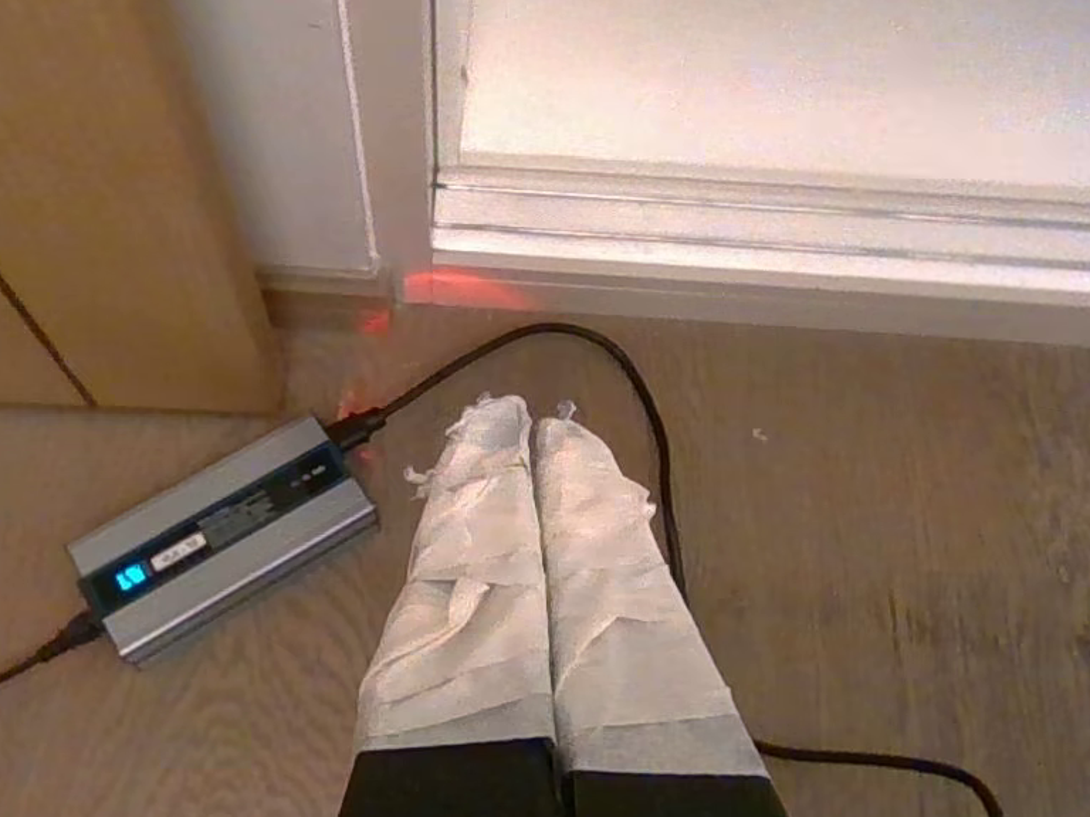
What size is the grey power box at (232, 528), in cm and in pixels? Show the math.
Physical size ≈ 21.6 cm
Endpoints: (93, 611), (344, 462)
Apparent size = √((344 − 93)² + (611 − 462)²) = 292 px
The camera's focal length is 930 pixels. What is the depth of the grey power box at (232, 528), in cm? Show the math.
Distance = focal length × physical size / apparent size = 930 × 21.6 / 292 = 68.8 cm
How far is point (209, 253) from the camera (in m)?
0.576
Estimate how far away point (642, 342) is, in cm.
82.8
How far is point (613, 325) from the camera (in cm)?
83.4
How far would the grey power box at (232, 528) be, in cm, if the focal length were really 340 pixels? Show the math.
Distance = focal length × physical size / apparent size = 340 × 21.6 / 292 = 25.2 cm
